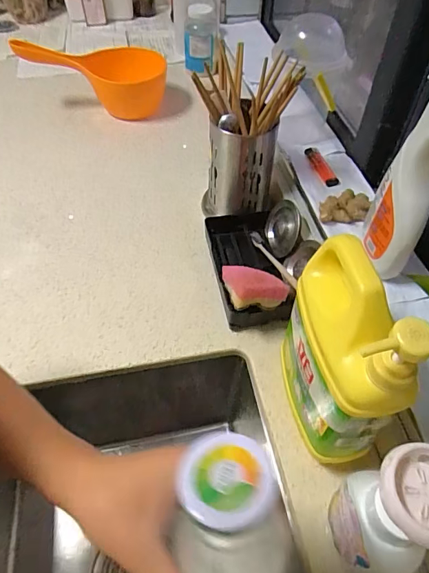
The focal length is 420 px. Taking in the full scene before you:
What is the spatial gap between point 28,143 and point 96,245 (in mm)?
359

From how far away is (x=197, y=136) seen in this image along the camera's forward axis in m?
0.856

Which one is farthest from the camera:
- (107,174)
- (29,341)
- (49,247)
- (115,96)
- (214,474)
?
(115,96)

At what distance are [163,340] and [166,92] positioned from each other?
0.672 metres

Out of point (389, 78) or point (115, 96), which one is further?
point (115, 96)

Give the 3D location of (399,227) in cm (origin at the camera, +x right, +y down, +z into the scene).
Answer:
(20.3, -6.4, 45.8)

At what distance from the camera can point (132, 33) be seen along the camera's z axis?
1.151 meters

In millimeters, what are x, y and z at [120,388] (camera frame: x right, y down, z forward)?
(-130, 140, 596)

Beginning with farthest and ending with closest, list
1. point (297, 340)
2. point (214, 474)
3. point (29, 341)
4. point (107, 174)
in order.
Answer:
point (107, 174) > point (29, 341) > point (297, 340) > point (214, 474)

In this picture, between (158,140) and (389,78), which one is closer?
(389,78)

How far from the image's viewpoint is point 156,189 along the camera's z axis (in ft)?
2.473

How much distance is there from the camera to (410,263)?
1.640 ft

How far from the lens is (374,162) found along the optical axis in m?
0.638

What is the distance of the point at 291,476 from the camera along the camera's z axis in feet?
1.524

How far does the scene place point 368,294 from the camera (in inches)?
13.02

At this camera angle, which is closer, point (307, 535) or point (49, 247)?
point (307, 535)

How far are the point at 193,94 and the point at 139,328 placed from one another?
623 millimetres

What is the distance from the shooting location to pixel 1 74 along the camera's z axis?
0.997 meters

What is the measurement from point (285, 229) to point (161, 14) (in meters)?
0.986

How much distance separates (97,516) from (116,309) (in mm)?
344

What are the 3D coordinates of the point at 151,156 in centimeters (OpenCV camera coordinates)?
(-12.6, -25.9, 83.9)

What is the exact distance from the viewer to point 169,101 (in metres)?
0.997

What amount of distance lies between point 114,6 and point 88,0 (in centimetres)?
7.0
